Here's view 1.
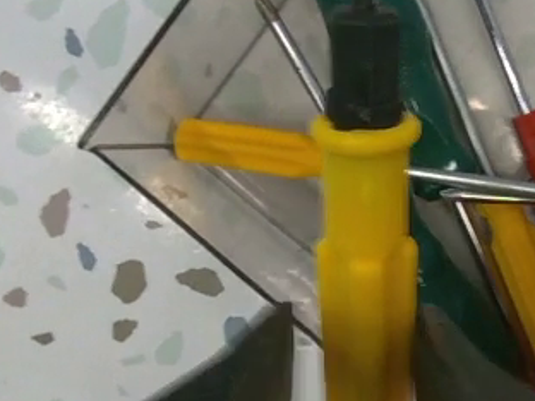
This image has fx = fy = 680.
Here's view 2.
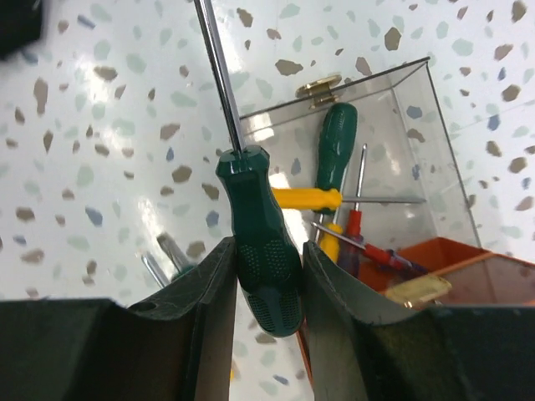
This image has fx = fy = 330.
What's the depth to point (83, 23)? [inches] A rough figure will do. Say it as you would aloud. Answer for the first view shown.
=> eleven inches
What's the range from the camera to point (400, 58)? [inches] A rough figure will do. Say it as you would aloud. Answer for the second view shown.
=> twelve inches
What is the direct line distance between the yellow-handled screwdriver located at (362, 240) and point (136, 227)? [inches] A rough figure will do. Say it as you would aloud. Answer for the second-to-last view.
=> seven inches
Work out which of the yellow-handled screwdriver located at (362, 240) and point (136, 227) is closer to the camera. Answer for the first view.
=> the yellow-handled screwdriver located at (362, 240)
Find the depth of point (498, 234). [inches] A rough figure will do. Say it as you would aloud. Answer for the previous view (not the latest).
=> nine inches
